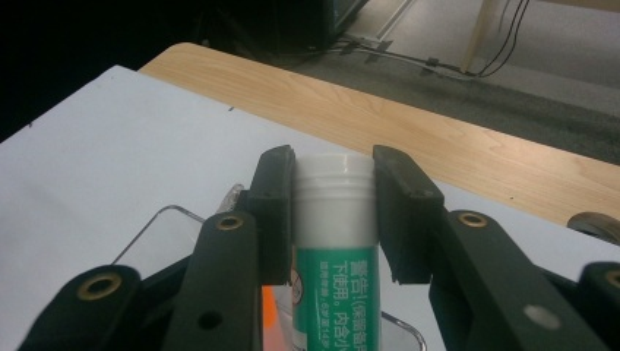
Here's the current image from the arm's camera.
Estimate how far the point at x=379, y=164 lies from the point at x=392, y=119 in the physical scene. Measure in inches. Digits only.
10.5
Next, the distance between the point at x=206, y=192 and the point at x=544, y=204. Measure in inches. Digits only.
11.5
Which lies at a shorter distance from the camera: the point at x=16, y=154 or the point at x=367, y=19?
point at x=16, y=154
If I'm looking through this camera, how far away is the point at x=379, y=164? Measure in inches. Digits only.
3.7
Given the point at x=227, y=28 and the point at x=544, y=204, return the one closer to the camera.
point at x=544, y=204
